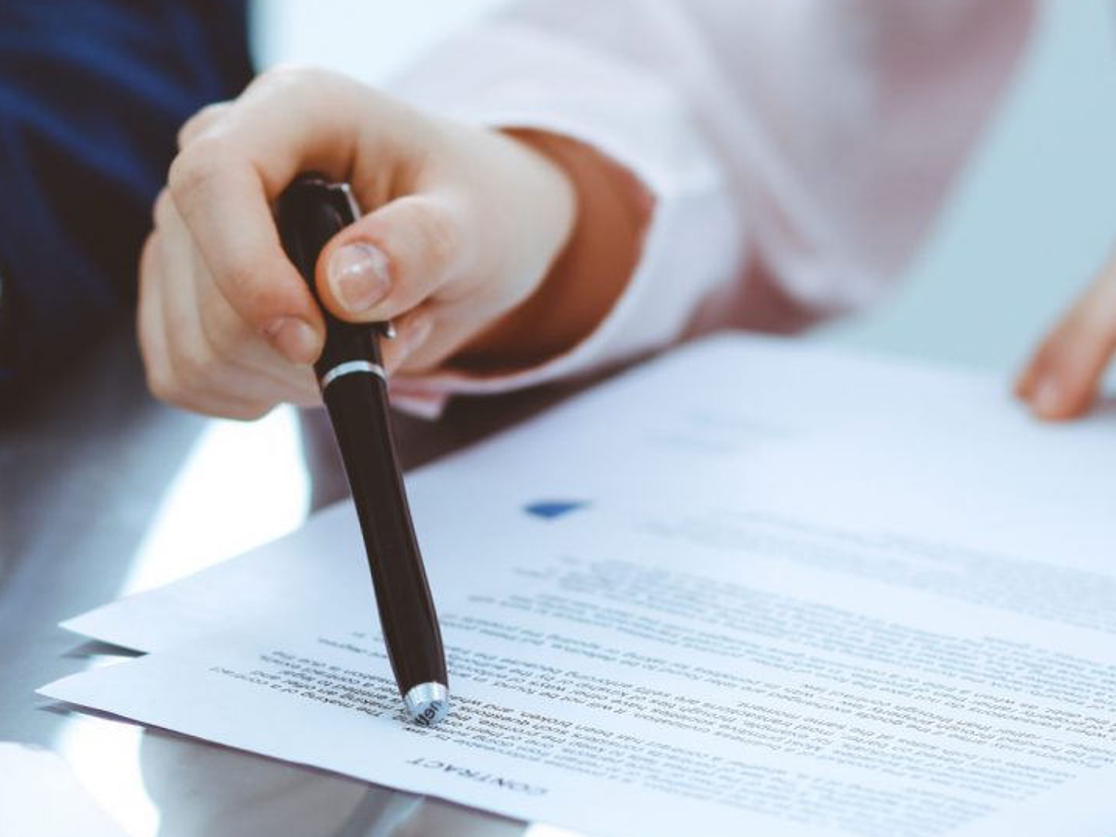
The black pen at x=370, y=455 has a width of 12 mm.
Along the camera's viewing axis, the black pen at x=370, y=455 is 526 mm out.
